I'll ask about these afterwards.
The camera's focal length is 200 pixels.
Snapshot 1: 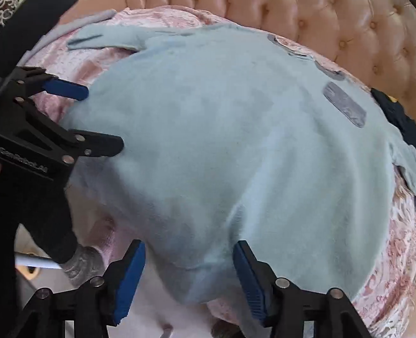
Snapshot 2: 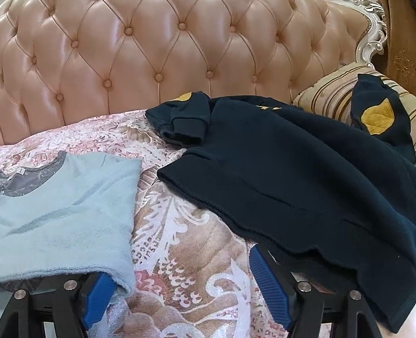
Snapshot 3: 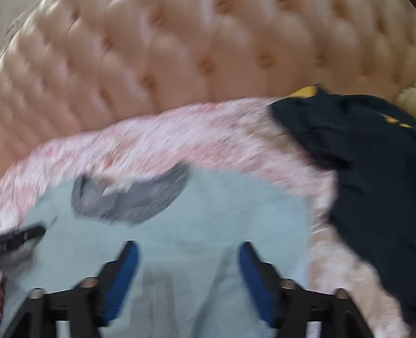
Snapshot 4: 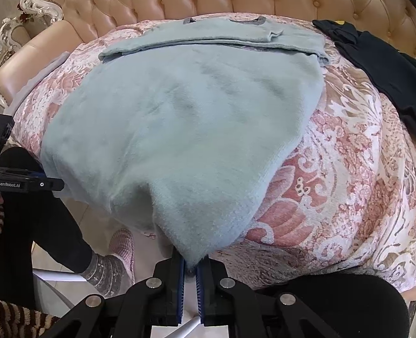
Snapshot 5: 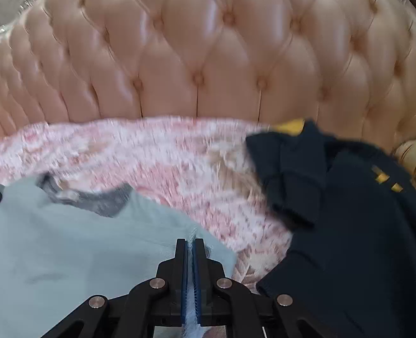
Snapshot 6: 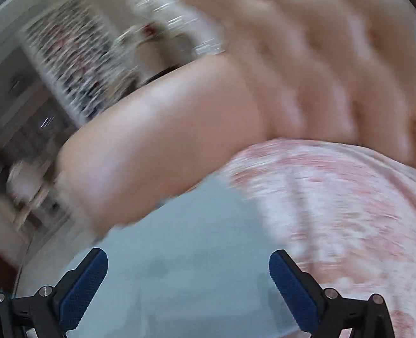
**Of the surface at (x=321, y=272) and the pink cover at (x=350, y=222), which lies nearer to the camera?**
the surface at (x=321, y=272)

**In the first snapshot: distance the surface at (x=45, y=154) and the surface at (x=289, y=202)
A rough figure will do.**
around 17 cm

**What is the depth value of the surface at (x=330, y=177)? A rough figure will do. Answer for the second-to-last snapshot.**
around 22 cm

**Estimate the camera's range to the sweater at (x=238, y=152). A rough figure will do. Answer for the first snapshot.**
around 15 cm

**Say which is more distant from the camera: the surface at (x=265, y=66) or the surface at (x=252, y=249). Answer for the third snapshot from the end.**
the surface at (x=265, y=66)

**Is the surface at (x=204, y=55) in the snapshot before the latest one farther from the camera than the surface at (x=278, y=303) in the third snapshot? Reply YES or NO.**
YES

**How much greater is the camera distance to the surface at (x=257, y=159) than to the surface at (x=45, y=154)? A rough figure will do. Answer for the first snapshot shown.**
around 7 cm

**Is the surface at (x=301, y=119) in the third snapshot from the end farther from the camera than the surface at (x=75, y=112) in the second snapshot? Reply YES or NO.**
NO

